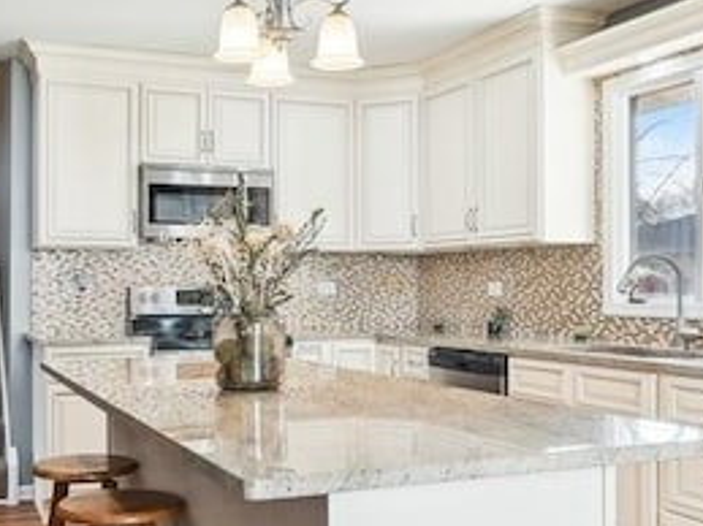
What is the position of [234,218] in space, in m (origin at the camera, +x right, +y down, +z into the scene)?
(-0.31, -0.12, 2.45)

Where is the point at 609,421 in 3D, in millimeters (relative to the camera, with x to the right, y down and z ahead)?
(534, 334, 2018)

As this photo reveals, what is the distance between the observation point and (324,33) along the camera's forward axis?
8.71ft

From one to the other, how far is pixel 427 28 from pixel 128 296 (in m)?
2.23

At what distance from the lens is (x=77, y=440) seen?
187 inches

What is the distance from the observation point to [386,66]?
18.3ft

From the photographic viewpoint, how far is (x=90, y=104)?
5009 millimetres

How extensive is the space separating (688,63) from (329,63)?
2106mm

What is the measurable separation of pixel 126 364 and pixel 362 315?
286cm

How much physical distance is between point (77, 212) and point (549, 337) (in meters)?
2.57

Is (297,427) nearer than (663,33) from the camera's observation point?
Yes

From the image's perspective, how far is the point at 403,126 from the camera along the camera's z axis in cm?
559

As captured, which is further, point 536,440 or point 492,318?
point 492,318

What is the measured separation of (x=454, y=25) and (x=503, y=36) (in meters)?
0.26

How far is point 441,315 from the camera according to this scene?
5.82m

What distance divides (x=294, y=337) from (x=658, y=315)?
205 centimetres

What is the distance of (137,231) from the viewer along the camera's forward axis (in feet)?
16.6

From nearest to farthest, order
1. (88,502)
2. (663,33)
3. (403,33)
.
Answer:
1. (88,502)
2. (663,33)
3. (403,33)

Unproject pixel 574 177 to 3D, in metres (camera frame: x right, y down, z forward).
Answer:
(1.06, -0.41, 4.65)

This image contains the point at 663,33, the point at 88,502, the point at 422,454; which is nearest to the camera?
the point at 422,454

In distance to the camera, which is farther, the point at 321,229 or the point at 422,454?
the point at 321,229

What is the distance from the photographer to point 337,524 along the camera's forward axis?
1.62 m

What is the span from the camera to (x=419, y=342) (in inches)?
195
